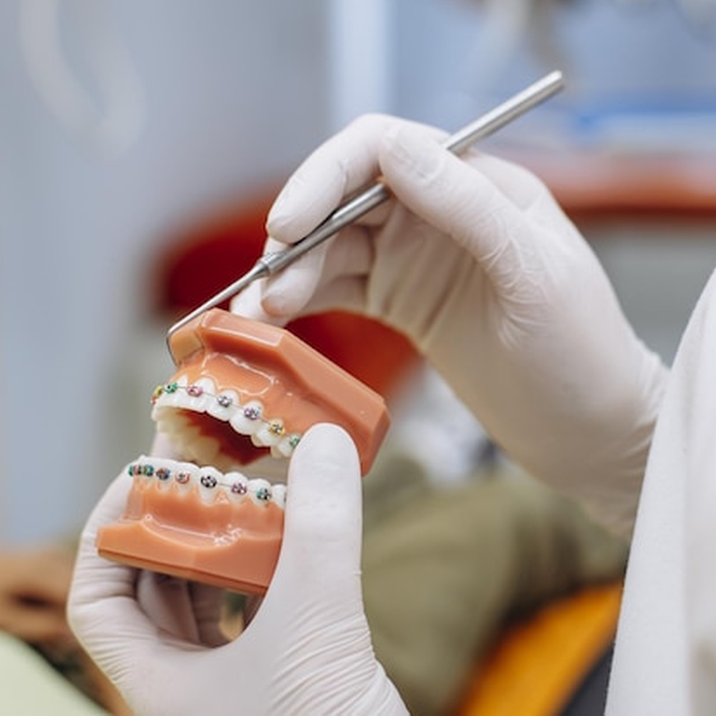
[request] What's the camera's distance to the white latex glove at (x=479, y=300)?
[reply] The depth is 722 mm.
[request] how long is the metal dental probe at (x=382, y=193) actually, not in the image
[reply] 165 mm, roughly.
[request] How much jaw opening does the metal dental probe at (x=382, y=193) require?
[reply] Looks like 7 mm.
